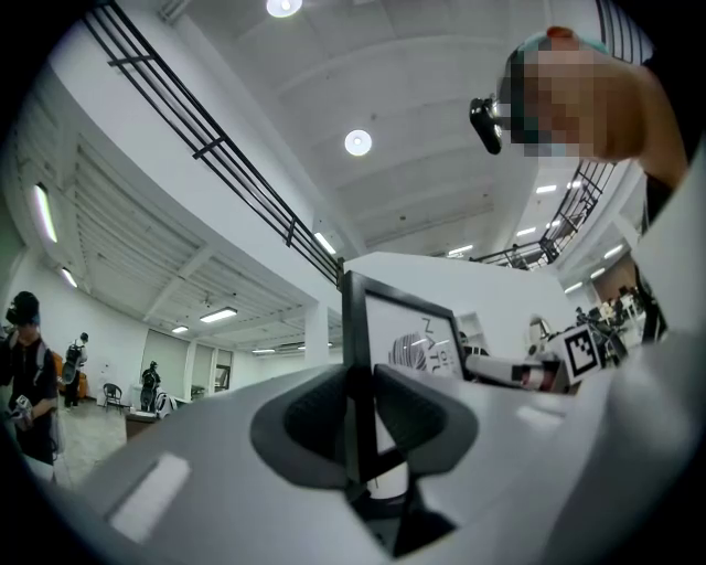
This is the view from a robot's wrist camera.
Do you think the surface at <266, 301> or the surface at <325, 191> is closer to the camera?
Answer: surface at <266, 301>
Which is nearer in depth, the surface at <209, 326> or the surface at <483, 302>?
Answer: surface at <483, 302>
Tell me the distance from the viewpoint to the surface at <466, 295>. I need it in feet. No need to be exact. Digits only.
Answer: 8
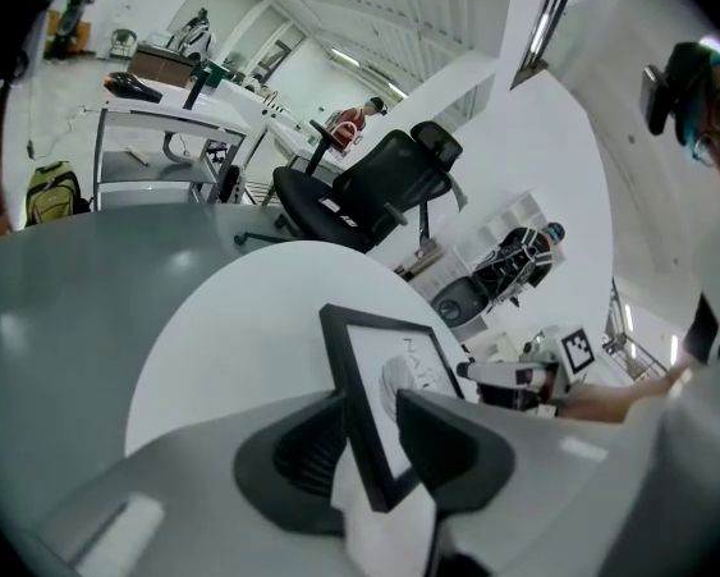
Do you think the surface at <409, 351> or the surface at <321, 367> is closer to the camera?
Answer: surface at <321, 367>
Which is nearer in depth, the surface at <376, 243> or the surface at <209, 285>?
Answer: surface at <209, 285>
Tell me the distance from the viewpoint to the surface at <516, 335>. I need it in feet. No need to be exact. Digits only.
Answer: 7
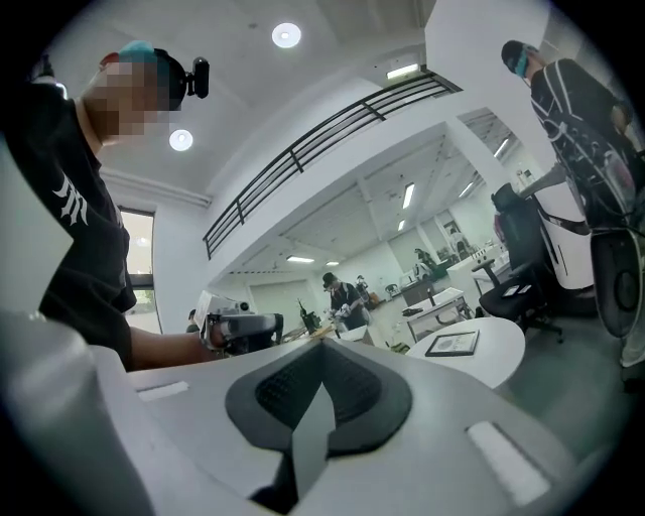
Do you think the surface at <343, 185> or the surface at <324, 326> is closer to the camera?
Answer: surface at <343, 185>
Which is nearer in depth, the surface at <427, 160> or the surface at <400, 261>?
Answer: surface at <427, 160>
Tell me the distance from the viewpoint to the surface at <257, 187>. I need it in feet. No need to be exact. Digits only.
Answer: 8
